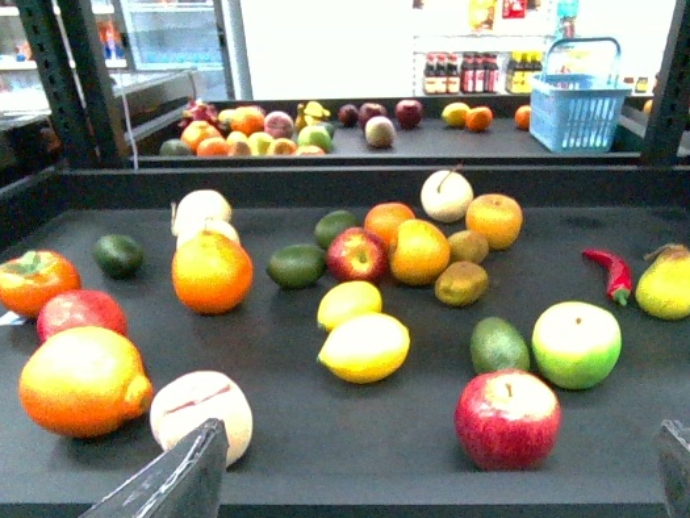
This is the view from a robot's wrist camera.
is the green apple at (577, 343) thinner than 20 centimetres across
yes

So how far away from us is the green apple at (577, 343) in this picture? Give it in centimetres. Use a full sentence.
Relative to the camera, the green apple at (577, 343) sits at a depth of 49.9 centimetres.

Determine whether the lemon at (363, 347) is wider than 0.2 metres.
no

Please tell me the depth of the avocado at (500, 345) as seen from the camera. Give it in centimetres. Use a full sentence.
The camera sees the avocado at (500, 345) at a depth of 52.1 centimetres.

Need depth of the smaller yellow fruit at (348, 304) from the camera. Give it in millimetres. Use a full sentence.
The smaller yellow fruit at (348, 304) appears at a camera distance of 595 millimetres.

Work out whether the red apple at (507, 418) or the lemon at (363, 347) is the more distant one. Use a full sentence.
In terms of distance to the camera, between the red apple at (507, 418) and the lemon at (363, 347) the larger belongs to the lemon.

